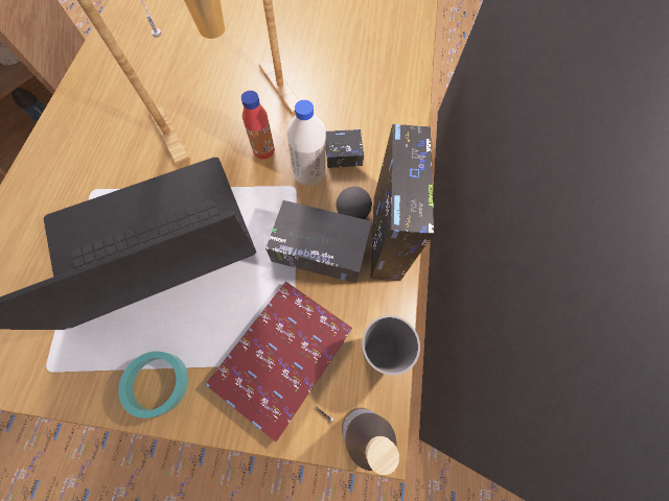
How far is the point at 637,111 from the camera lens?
45.6cm

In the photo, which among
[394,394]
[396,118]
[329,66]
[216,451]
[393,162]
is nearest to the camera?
[393,162]

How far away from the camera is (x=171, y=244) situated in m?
0.434

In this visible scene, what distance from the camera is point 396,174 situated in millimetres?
463

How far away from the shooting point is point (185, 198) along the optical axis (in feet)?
2.185

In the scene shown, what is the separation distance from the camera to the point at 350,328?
1.898ft

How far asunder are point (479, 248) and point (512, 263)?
0.658 feet

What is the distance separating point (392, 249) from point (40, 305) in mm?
461

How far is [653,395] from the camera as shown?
0.373 m

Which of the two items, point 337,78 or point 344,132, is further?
point 337,78

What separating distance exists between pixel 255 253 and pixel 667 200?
574 mm

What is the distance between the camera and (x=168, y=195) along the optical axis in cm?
66.8

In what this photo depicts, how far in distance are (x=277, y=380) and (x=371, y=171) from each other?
1.430 ft

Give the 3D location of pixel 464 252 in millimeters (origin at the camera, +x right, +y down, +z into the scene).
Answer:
(390, 5, 1041)

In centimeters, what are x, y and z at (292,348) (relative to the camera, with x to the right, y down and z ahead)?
(-6.9, 15.9, 56.5)

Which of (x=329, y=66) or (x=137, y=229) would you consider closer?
(x=137, y=229)

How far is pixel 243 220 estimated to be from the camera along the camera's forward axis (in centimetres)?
65.2
